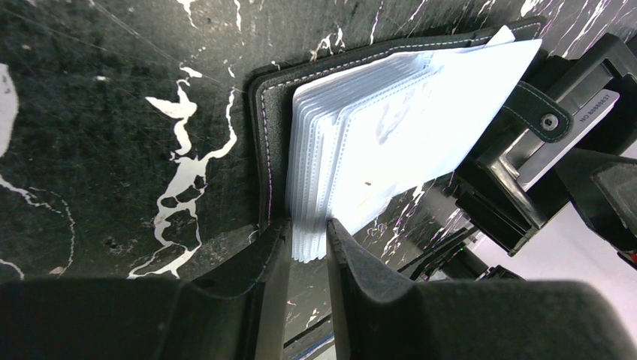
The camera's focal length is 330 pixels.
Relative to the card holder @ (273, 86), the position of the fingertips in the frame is lower.
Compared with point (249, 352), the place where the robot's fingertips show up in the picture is higher.
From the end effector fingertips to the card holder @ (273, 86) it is 0.07 metres.
